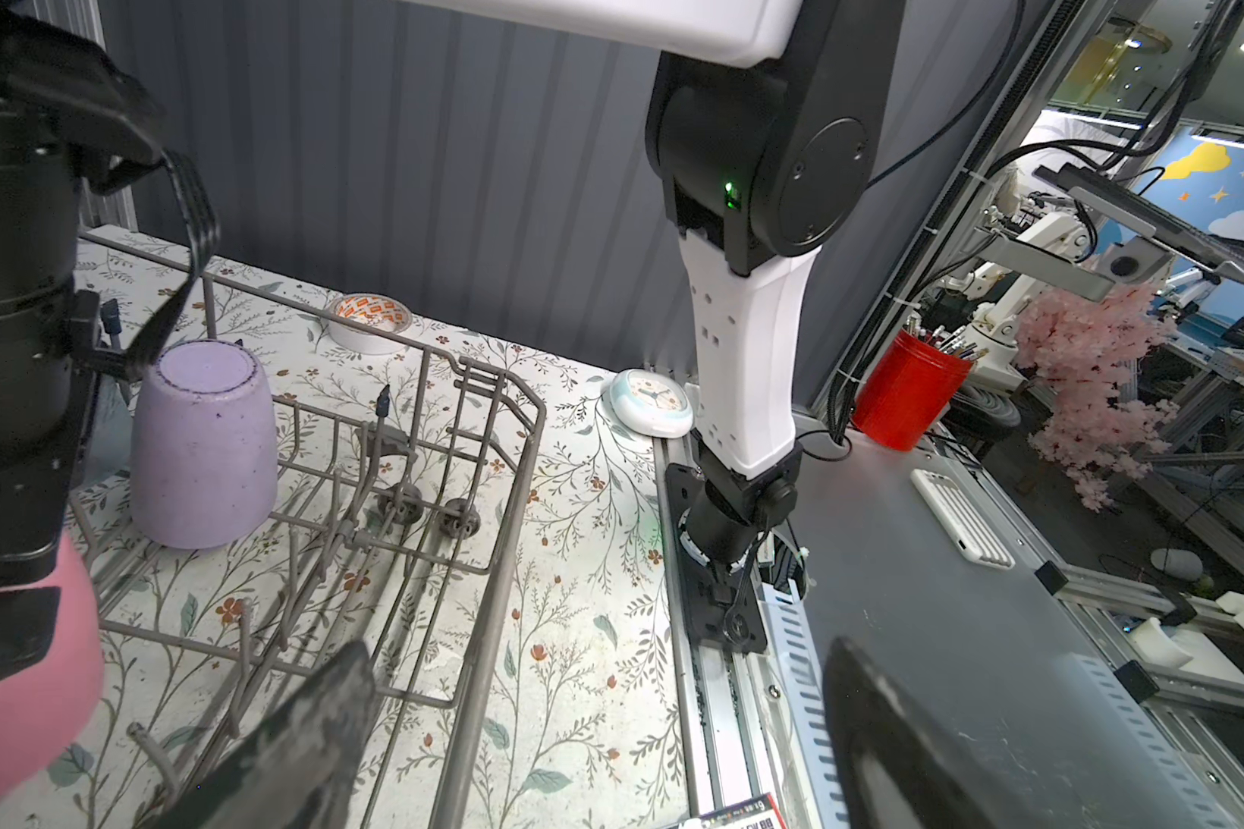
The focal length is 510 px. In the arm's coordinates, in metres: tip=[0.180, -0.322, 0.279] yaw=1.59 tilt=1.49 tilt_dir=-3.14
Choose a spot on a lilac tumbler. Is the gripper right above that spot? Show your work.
Lilac tumbler: at (204, 431)
Where the gripper would land: below the image
Gap right in the image ~ -0.187 m
Gap up in the image ~ 0.172 m
Image right, in the arm's axes = (cos(yaw), sin(yaw)) = (cos(1.59), sin(1.59)) = (-0.019, 1.000)
Image up, in the arm's axes = (-sin(yaw), cos(yaw)) = (-1.000, -0.019)
Move = gap right * image right + gap up * image up = -0.187 * (-0.019, 1.000) + 0.172 * (-1.000, -0.019) = (-0.168, -0.190) m
New position = tip + move = (0.180, -0.322) + (-0.168, -0.190) = (0.012, -0.512) m
Length of the move = sqrt((-0.168)**2 + (-0.190)**2) = 0.254 m
Lined up (within 0.02 m)? 0.254 >= 0.02, so no
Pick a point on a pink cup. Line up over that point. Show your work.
Pink cup: at (22, 703)
Where the gripper would land: below the image
Gap right in the image ~ -0.180 m
Gap up in the image ~ 0.050 m
Image right, in the arm's axes = (cos(yaw), sin(yaw)) = (cos(1.59), sin(1.59)) = (-0.019, 1.000)
Image up, in the arm's axes = (-sin(yaw), cos(yaw)) = (-1.000, -0.019)
Move = gap right * image right + gap up * image up = -0.180 * (-0.019, 1.000) + 0.050 * (-1.000, -0.019) = (-0.047, -0.181) m
New position = tip + move = (0.180, -0.322) + (-0.047, -0.181) = (0.133, -0.503) m
Length of the move = sqrt((-0.047)**2 + (-0.181)**2) = 0.187 m
Lined up before the move (within 0.02 m)? 0.187 >= 0.02, so no
